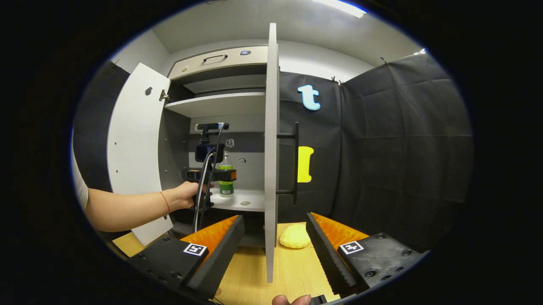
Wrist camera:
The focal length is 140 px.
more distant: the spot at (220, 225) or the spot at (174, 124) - The spot at (174, 124)
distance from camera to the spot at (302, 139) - 100.6 cm
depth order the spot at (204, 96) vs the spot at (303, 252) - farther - The spot at (204, 96)
